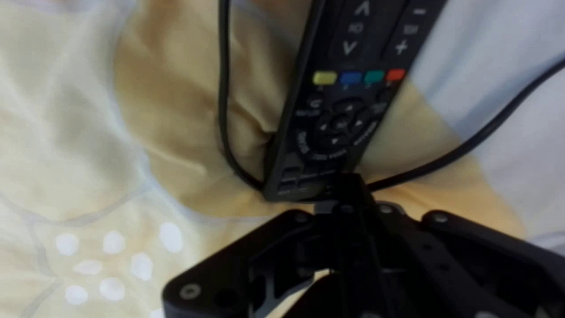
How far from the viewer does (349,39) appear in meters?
0.10

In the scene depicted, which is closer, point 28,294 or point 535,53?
point 535,53

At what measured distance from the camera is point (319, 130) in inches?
4.83

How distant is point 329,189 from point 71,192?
114mm

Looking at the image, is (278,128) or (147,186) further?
(147,186)

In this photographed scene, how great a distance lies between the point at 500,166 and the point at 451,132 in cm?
2.8

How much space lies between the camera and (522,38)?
0.373 ft

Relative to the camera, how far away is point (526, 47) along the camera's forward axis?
0.12 metres

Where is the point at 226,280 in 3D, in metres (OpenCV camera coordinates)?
(-0.015, 0.033, 0.089)

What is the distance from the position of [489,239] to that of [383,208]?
35 millimetres

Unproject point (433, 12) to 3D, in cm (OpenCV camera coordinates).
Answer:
(4.7, -4.5, 10.2)

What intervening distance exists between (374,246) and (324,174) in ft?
0.16

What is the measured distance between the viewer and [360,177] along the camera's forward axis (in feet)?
0.49

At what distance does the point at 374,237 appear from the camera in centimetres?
11.1

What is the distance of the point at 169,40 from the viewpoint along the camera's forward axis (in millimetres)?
115

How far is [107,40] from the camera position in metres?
0.12

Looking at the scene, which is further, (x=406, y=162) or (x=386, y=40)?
(x=406, y=162)
